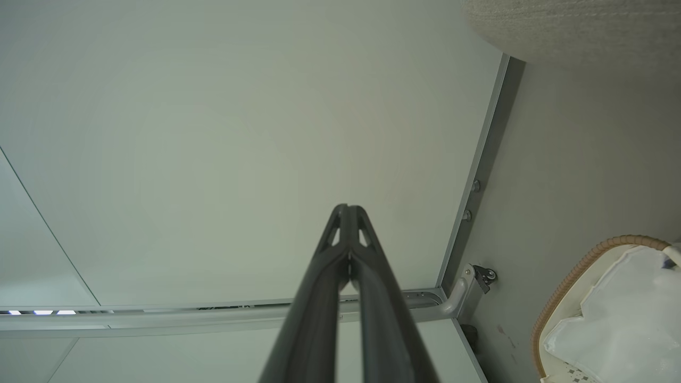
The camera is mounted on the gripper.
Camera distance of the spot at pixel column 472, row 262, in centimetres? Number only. 83.7
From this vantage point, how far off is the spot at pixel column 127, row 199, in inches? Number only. 25.6
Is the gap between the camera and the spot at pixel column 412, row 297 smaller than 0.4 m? No
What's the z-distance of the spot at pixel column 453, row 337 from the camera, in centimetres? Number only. 74.8
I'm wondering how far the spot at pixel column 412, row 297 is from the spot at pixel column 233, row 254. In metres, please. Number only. 0.616
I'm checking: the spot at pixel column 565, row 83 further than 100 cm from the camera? No
